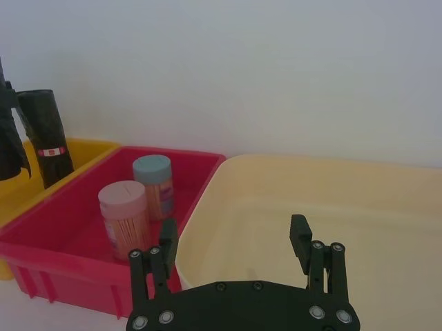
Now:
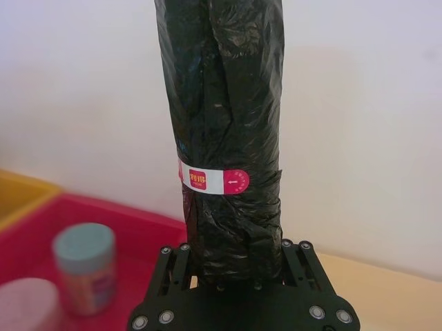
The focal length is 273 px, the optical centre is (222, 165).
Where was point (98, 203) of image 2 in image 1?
[151, 148]
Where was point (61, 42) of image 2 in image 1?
[114, 29]
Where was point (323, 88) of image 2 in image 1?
[306, 30]
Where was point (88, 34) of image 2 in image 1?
[135, 19]
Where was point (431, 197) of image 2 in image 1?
[394, 98]
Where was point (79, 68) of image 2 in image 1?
[128, 46]
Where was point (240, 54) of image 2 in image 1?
moved
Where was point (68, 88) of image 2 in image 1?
[121, 63]
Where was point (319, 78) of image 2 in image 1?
[302, 23]
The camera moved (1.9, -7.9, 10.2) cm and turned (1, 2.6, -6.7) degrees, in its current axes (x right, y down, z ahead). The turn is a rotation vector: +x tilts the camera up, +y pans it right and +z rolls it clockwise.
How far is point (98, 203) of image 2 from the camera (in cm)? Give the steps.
Same point in image 1: (151, 148)
Lens distortion: small
Corrected for the turn = (151, 148) rotated by (-1, -2.6, 6.7) degrees = (140, 144)
Parallax in y = 144 - 203 = -59 px
Pixels from centre = 144 - 165 = -21 px
Depth = (focal length · move down - pixels from centre · move ahead) / parallax = (273 · (-7.9) - (-21) · 10.2) / (-59) = (-2156.7 - (-214.2)) / (-59) = -1942.5 / (-59) = 32.9 cm
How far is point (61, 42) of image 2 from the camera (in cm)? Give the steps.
Same point in image 1: (114, 29)
Lens distortion: small
Corrected for the turn = (114, 29) rotated by (-1, -2.6, 6.7) degrees = (117, 20)
Parallax in x = 117 - 61 = 56 px
Pixels from centre = 117 - 222 = -105 px
Depth = (focal length · move right - pixels from centre · move ahead) / parallax = (273 · 1.9 - (-105) · 10.2) / 56 = (518.7 - (-1071)) / 56 = 1589.7 / 56 = 28.4 cm
